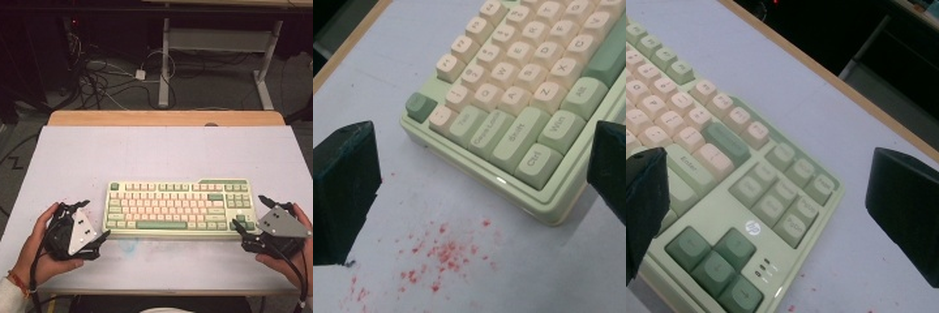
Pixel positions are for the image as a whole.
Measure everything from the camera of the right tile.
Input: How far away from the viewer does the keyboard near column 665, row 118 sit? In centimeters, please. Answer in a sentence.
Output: I'd estimate 19.3 cm.
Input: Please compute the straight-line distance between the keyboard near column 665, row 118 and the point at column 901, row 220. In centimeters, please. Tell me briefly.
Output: approx 16.4 cm
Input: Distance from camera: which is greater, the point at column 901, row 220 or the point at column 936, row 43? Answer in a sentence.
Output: The point at column 936, row 43 is farther.
